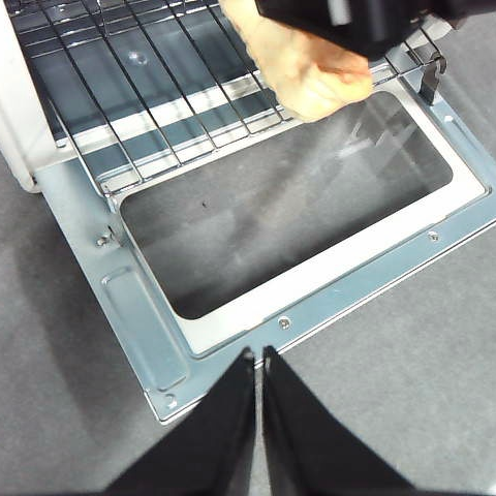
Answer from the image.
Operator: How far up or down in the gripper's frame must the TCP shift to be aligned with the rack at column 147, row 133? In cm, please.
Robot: Shift 3.5 cm up.
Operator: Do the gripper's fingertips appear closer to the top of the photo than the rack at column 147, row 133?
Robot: No.
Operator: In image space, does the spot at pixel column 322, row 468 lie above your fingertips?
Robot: No.
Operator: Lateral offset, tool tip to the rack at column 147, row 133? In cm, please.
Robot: Should be 7.2 cm left.
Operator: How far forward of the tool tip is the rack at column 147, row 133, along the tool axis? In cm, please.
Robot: 19.4 cm in the pointing direction.
